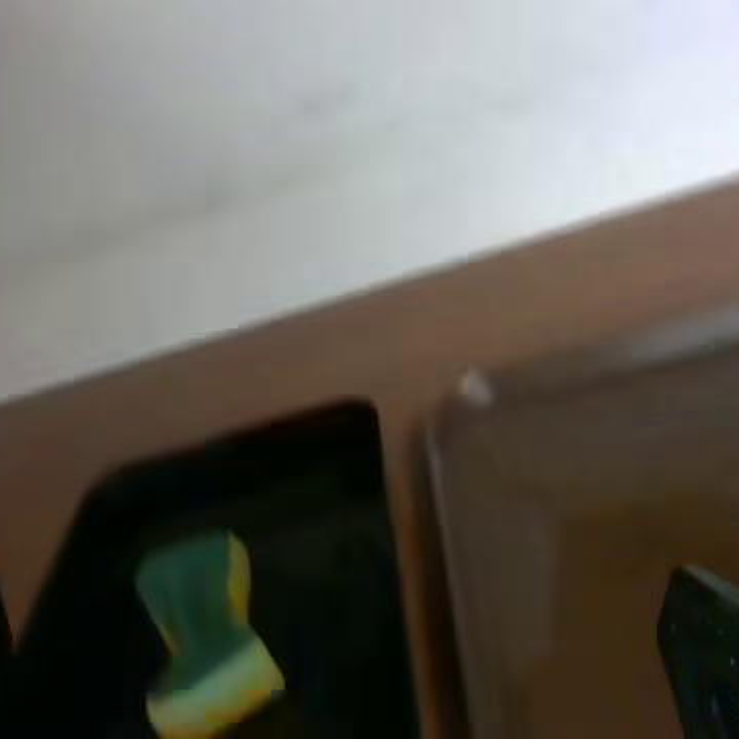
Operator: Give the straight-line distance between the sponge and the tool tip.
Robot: 254mm
